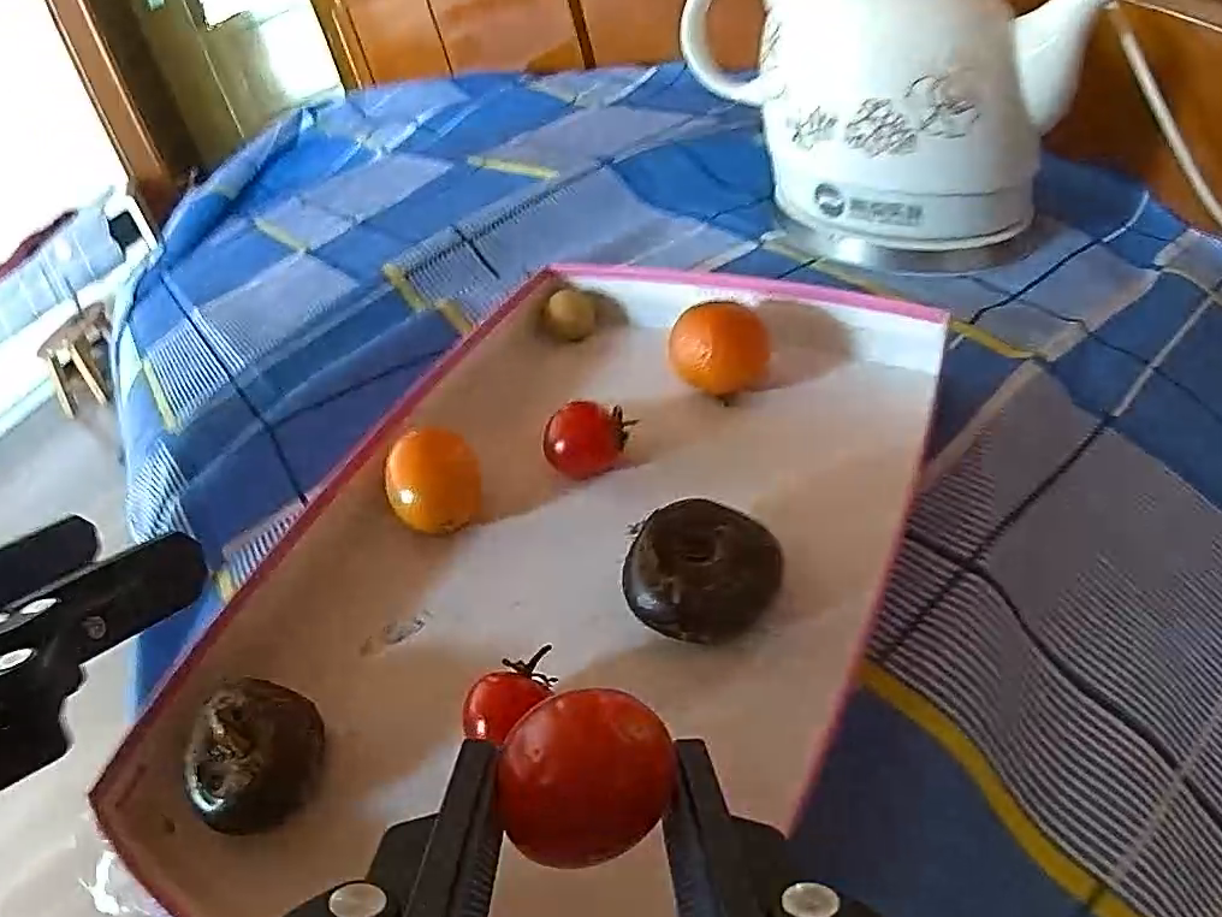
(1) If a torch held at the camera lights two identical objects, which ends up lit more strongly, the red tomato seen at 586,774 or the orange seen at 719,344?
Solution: the red tomato
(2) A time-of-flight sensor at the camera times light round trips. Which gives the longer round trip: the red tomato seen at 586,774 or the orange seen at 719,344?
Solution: the orange
